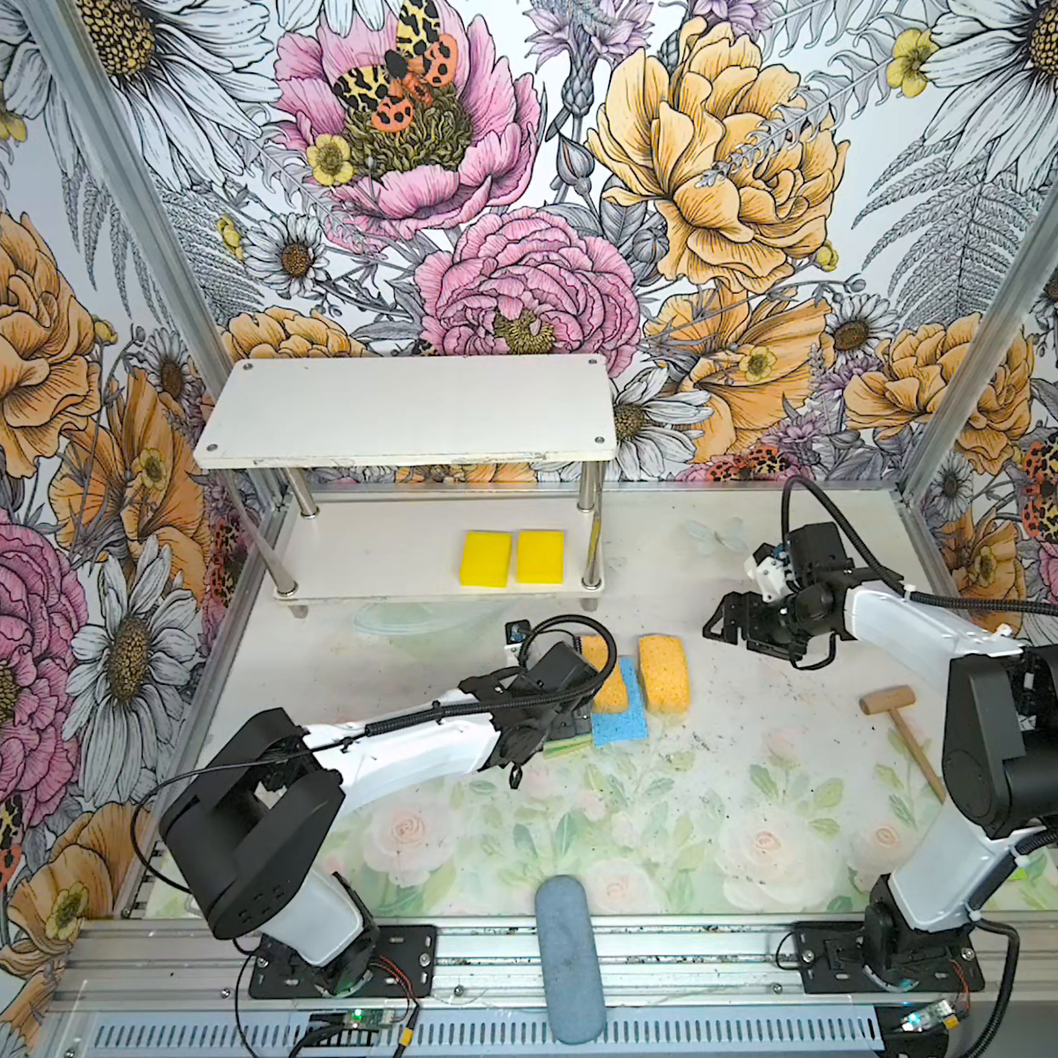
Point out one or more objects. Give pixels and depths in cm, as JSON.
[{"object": "yellow sponge on orange", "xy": [485, 555], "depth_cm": 104.2}, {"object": "white two-tier metal shelf", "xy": [345, 476], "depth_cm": 128.1}, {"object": "orange sponge under yellow", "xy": [663, 659], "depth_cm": 97.7}, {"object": "grey oval pad", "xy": [571, 971], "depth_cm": 71.7}]
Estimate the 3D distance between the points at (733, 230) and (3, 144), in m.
0.843
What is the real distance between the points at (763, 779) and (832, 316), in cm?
69.4
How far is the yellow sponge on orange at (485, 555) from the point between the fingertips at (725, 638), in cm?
38.2
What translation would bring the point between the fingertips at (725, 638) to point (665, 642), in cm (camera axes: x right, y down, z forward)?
-8.0, 1.1, 4.1
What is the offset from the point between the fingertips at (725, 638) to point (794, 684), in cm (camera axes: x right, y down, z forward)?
10.9, 7.1, 2.8
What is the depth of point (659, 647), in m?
0.991
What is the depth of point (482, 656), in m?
1.018
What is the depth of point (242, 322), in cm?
102.9
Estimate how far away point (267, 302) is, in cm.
101.1
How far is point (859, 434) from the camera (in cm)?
121.1
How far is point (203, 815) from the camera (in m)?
0.463
